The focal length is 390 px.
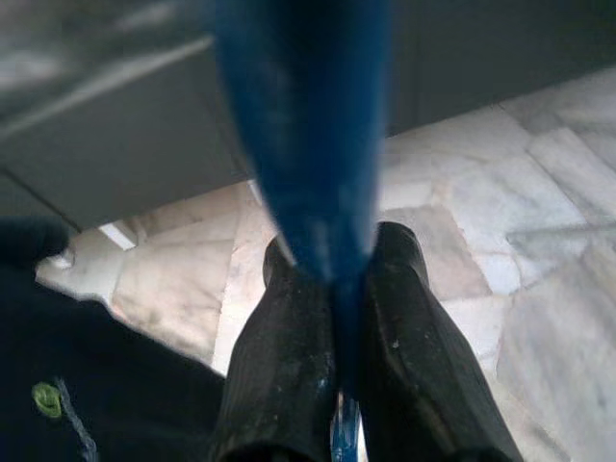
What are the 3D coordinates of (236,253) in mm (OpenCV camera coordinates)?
(-186, 63, 982)

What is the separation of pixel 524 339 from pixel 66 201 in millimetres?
947

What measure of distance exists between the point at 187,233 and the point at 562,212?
0.92 metres

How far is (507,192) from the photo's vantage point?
93.1 cm

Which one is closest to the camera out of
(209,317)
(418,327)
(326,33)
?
(418,327)

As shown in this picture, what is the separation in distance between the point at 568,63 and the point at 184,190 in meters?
0.83

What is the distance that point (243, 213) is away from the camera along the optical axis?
3.436ft

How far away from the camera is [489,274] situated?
0.83 m

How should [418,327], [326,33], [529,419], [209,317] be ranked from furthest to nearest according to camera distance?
1. [209,317]
2. [529,419]
3. [326,33]
4. [418,327]

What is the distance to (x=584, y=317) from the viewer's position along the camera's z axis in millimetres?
755

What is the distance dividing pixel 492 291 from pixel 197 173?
656mm

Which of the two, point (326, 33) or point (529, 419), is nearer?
point (326, 33)

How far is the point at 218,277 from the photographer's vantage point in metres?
0.95

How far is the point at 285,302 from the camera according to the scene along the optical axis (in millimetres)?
65

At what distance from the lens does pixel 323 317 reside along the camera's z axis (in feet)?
0.21

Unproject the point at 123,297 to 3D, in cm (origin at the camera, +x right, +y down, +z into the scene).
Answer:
(-47.0, 17.4, 97.9)

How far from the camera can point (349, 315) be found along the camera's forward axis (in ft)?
0.23

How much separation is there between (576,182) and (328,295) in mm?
1051

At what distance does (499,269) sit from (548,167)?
0.31 meters

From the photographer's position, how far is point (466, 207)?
3.053 feet

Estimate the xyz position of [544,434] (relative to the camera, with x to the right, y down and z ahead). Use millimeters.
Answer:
(400, 353, 663)

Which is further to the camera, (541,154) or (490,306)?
(541,154)

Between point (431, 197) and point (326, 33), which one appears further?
point (431, 197)
